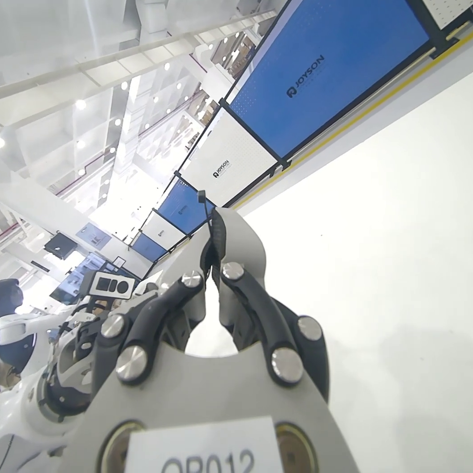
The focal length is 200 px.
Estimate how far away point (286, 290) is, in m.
0.31
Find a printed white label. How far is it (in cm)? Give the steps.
Position in the image: (199, 443)
Opposite edges: (128, 444), (277, 444)
Size in pixels = 277 - 128 = 149 px
Real size ≈ 3.3 cm
Depth = focal length * real size / size in pixels = 200 * 3.3 / 149 = 4.4 cm
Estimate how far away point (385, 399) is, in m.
0.15
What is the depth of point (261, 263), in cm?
10.0
